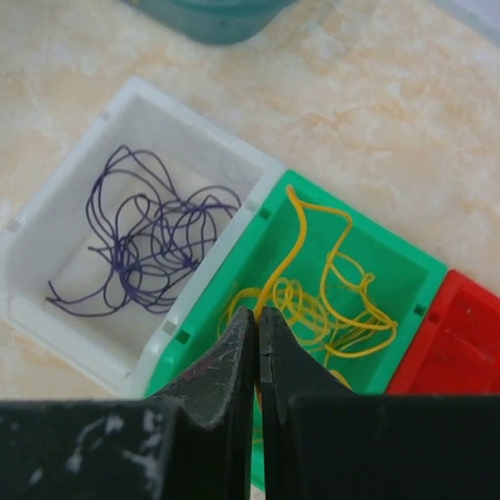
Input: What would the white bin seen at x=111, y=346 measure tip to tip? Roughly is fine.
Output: 7 inches
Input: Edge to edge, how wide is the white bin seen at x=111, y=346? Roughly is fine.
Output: 5 inches
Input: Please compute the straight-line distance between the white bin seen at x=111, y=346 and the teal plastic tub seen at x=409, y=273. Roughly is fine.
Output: 8 inches
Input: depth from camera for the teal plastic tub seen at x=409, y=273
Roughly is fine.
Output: 12 inches
